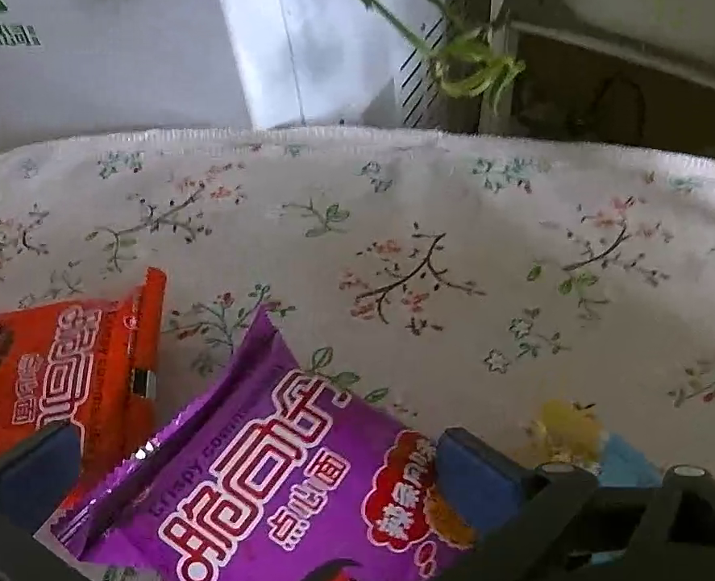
Would you say point (230, 230) or point (500, 324) is farther from the camera? Answer: Point (230, 230).
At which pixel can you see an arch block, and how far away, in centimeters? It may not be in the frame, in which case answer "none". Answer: none
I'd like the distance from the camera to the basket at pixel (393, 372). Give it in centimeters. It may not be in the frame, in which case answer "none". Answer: none
Estimate depth: the purple packet at pixel (276, 491). Give it in centimeters. It may not be in the frame, in which case answer "none". Answer: Approx. 14.3 centimetres.
